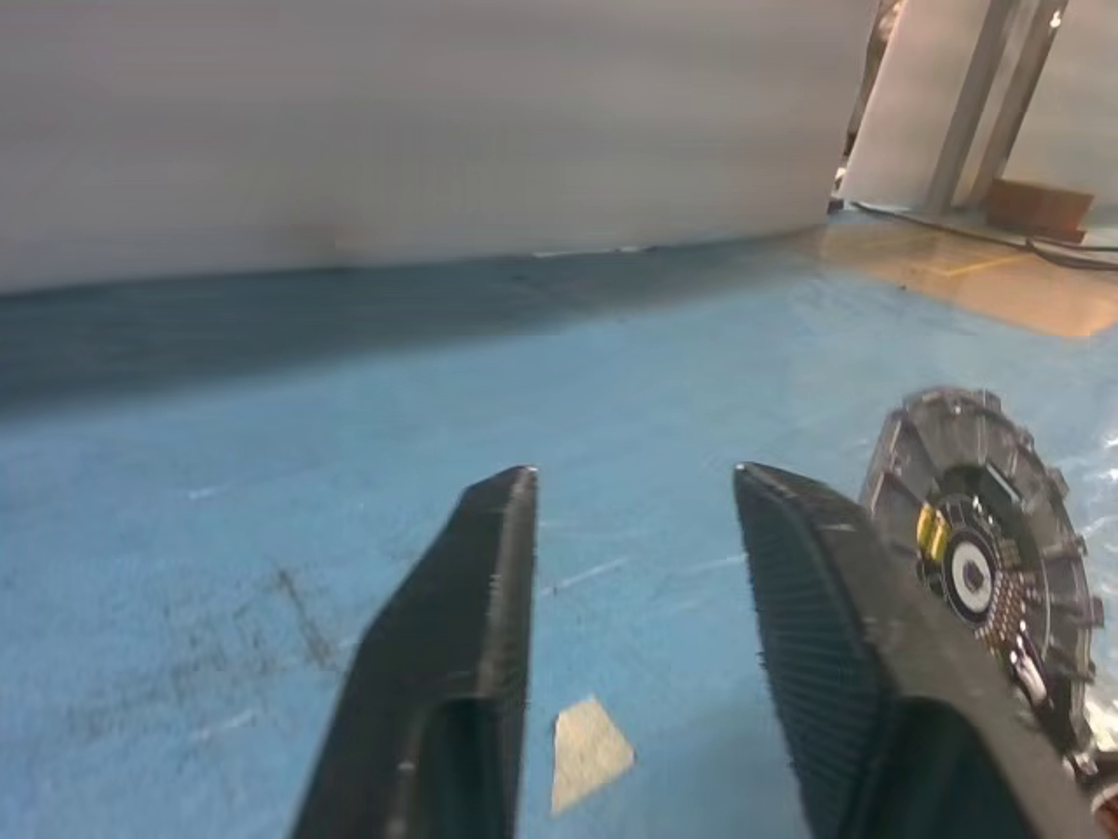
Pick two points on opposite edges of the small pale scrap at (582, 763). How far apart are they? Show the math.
Physical size ≈ 2.3 cm
Endpoints: (555, 720), (598, 788)
Apparent size = √((598 - 555)² + (788 - 720)²) = 80 px
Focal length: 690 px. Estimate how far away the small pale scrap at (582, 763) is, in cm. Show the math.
Distance from the camera = focal length · physical size / apparent size = 690 · 2.3 / 80 = 19.8 cm
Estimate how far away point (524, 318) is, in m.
0.51
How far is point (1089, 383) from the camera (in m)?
0.48
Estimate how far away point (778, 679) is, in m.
0.09
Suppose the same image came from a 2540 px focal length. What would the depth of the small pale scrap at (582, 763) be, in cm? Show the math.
Distance from the camera = focal length · physical size / apparent size = 2540 · 2.3 / 80 = 73.0 cm
